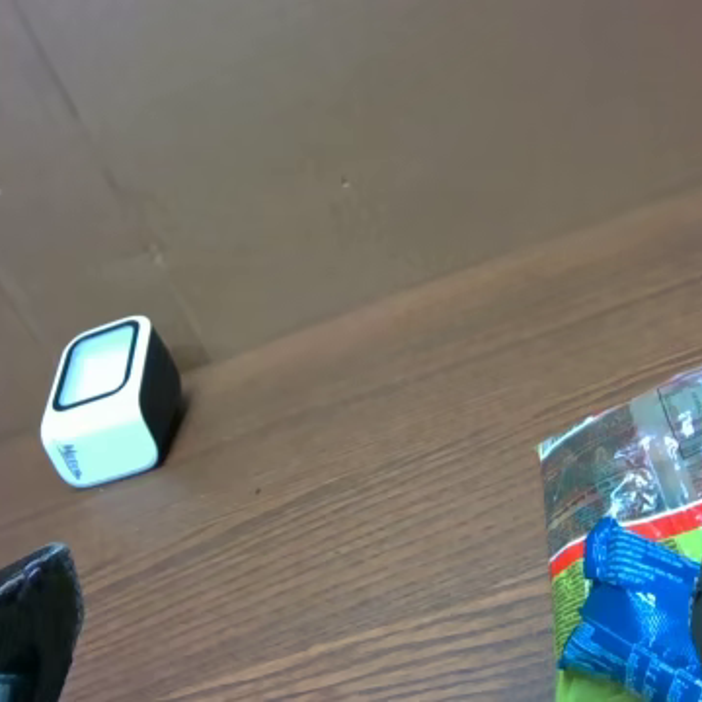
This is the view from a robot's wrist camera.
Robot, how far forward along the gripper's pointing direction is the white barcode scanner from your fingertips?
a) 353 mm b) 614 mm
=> a
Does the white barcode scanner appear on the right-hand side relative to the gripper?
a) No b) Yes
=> a
